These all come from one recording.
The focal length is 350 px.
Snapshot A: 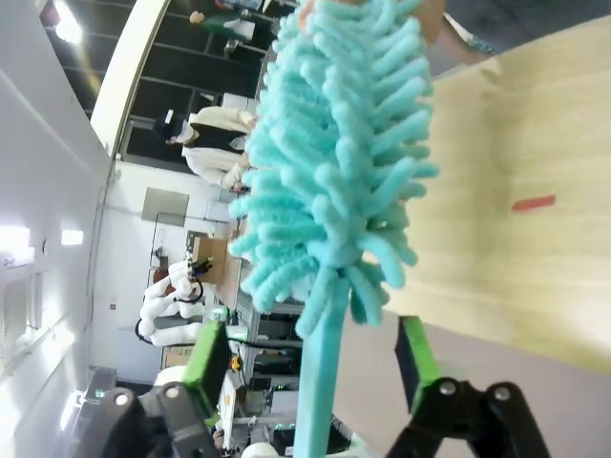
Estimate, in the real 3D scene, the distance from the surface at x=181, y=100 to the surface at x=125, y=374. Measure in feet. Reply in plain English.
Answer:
The distance of the surface at x=181, y=100 from the surface at x=125, y=374 is about 17.1ft.
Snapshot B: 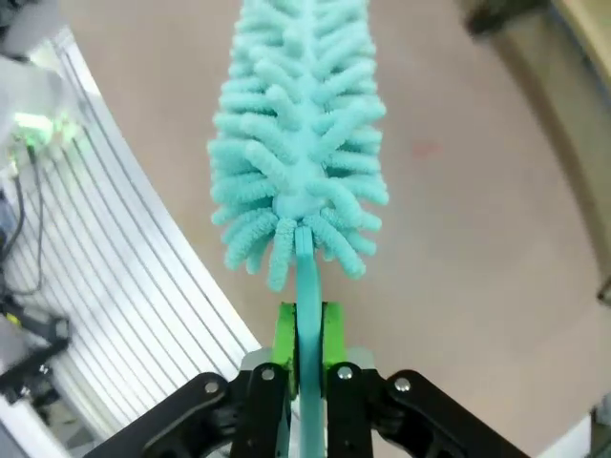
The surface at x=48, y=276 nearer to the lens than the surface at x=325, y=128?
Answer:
No.
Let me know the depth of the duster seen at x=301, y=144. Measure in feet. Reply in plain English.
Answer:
The image puts the duster seen at x=301, y=144 at a depth of 0.4ft.
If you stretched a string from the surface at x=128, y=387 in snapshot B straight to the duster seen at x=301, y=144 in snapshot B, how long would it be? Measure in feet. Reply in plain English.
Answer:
Going straight from the surface at x=128, y=387 in snapshot B to the duster seen at x=301, y=144 in snapshot B covers 2.0ft.
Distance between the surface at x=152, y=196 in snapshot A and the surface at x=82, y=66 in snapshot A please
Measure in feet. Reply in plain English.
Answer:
The distance separating the surface at x=152, y=196 in snapshot A and the surface at x=82, y=66 in snapshot A is roughly 9.2ft.
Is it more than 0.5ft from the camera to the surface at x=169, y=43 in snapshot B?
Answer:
Yes.
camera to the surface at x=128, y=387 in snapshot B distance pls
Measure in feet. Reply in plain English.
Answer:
The surface at x=128, y=387 in snapshot B is at a depth of 1.8ft.
